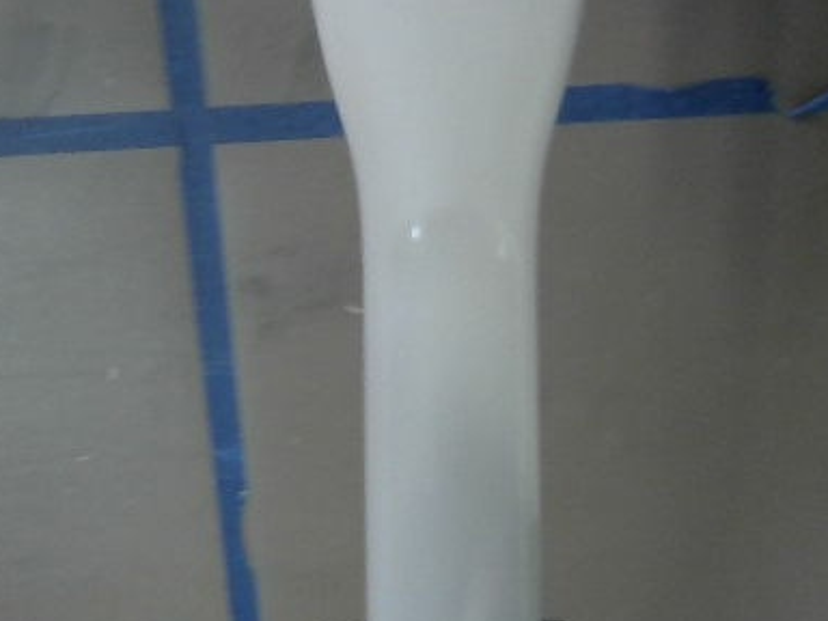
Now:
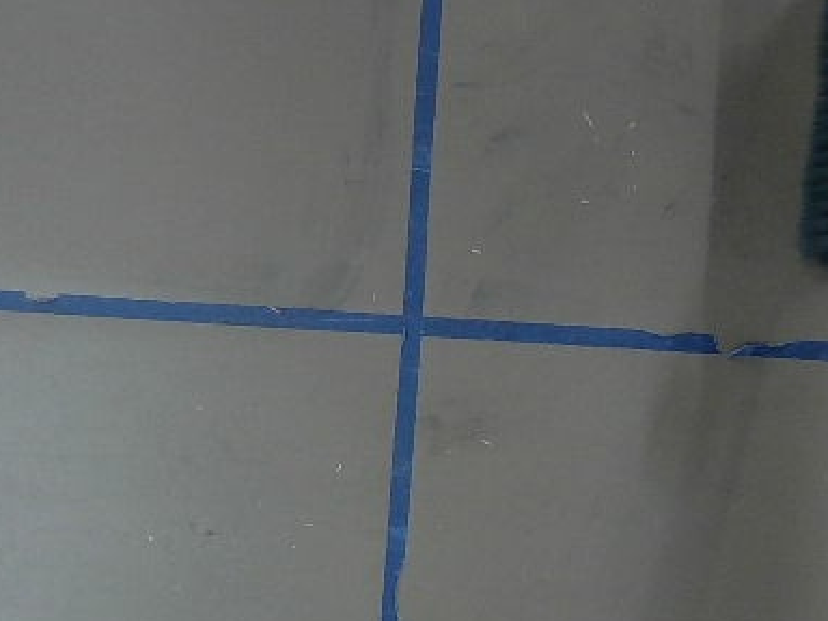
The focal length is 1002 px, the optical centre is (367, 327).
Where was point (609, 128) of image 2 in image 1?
out of view
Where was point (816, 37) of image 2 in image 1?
out of view
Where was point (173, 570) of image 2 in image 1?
out of view
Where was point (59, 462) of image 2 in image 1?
out of view
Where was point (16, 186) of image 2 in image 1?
out of view
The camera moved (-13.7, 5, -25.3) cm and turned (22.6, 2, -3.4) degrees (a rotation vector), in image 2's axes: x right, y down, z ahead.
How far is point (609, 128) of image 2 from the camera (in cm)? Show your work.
Same point in image 1: out of view, so can't triangulate
Depth by eye ~ 49.2 cm
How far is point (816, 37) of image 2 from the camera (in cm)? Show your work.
Same point in image 1: out of view, so can't triangulate
Depth by eye ~ 49.2 cm
